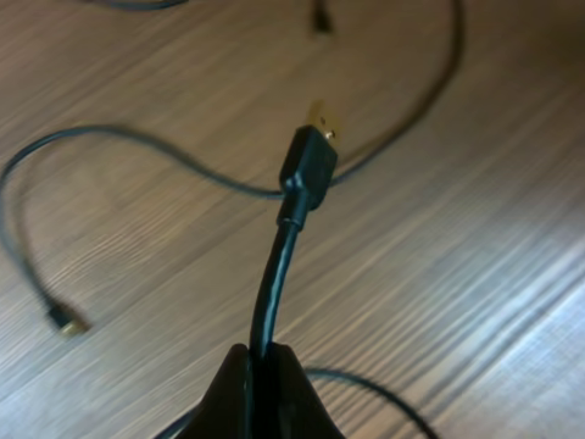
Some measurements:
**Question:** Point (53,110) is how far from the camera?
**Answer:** 32.9 cm

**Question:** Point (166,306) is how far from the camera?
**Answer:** 32.7 cm

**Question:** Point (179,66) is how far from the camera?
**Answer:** 34.5 cm

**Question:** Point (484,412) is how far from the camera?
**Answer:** 35.3 cm

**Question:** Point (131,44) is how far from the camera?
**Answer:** 34.1 cm

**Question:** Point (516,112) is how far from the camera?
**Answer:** 37.8 cm

